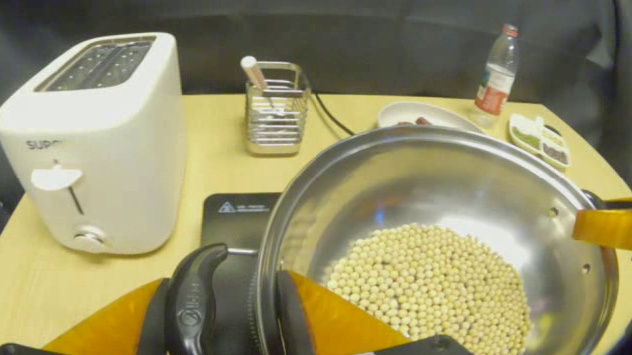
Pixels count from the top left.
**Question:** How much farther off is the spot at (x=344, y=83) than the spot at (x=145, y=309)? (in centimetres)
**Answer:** 49.1 cm

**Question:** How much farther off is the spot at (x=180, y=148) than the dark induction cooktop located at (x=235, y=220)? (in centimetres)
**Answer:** 8.3 cm

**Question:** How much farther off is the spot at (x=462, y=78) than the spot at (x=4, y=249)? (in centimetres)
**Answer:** 44.4 cm

